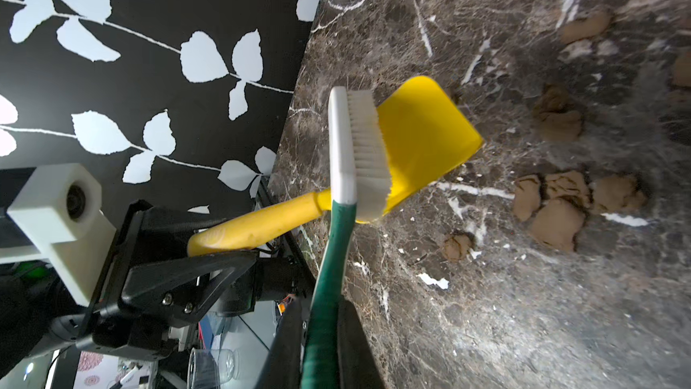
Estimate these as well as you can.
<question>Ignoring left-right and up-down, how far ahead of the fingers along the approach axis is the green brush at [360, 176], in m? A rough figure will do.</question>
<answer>Still 0.05 m.</answer>
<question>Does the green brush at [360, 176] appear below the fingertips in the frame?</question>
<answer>No.</answer>
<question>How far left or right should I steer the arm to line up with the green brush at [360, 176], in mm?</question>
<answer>I'd say 19 mm to the right.</answer>
